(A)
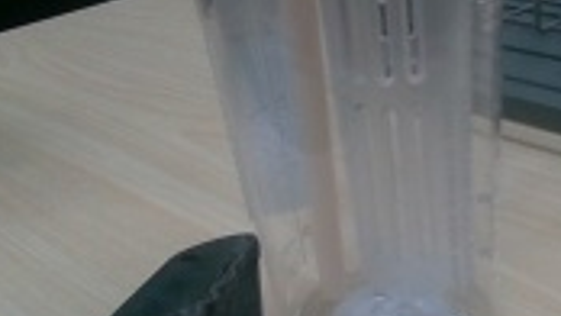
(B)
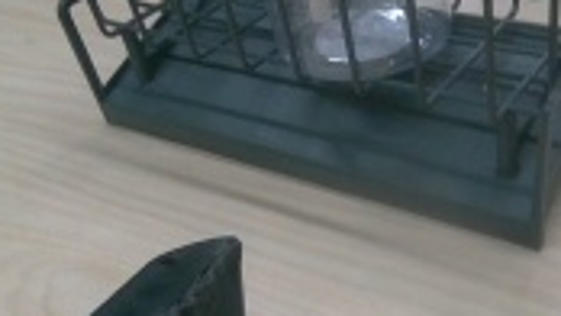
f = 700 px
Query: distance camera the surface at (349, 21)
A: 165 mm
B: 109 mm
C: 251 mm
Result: C
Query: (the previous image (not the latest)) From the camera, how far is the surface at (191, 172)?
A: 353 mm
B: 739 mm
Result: A
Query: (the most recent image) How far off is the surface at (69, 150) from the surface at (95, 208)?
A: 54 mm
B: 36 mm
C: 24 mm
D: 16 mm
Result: A
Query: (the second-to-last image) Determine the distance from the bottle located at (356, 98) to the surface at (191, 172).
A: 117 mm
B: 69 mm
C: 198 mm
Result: C
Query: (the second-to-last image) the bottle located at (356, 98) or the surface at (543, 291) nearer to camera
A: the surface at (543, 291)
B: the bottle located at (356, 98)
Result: B
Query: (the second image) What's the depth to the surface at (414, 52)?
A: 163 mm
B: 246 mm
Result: B
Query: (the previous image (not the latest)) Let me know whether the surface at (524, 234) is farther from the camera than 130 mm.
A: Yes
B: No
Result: A
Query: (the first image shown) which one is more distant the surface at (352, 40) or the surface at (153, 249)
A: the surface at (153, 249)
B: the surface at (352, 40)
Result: A
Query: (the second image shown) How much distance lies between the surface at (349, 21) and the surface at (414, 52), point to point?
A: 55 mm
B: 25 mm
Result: B
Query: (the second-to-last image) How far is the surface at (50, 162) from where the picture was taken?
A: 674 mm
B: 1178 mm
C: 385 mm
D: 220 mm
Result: C
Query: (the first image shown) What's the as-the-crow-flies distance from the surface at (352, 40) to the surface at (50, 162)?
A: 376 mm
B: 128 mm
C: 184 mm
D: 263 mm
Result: D
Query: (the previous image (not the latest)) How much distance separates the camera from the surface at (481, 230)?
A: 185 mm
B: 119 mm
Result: A
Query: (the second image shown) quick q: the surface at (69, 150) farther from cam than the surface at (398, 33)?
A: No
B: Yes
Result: B
